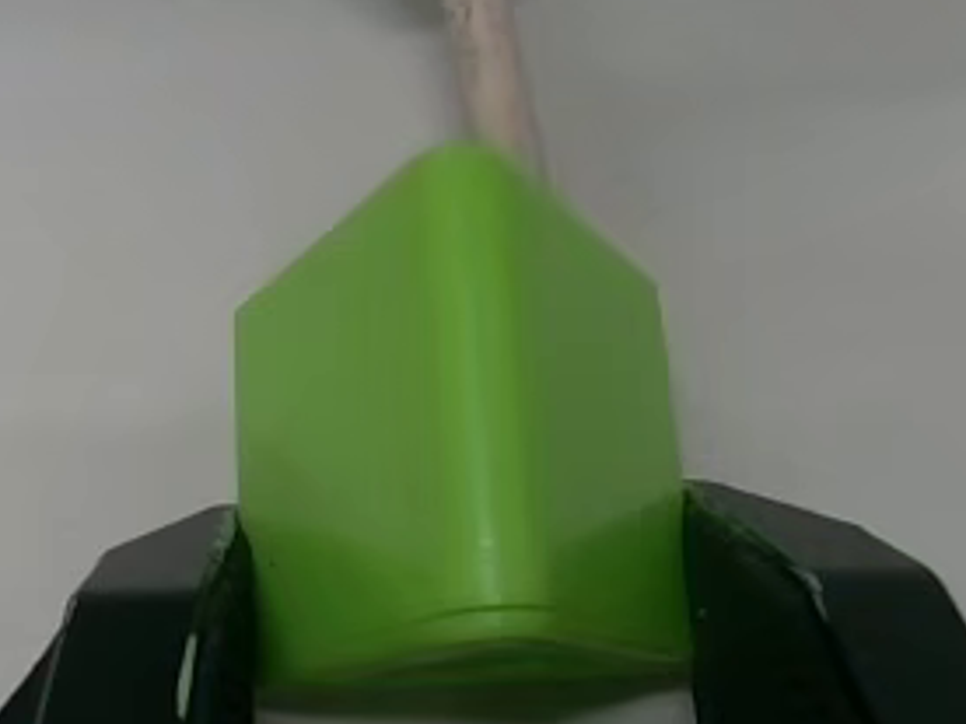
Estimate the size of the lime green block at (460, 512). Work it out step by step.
Real span ≈ 4.0 cm
Opposite edges: (446, 145), (469, 718)
Span in the image = √((469 − 446)² + (718 − 145)²) = 573 px
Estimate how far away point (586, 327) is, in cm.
9.0
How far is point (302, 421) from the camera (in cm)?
9.2
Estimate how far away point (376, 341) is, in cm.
8.8
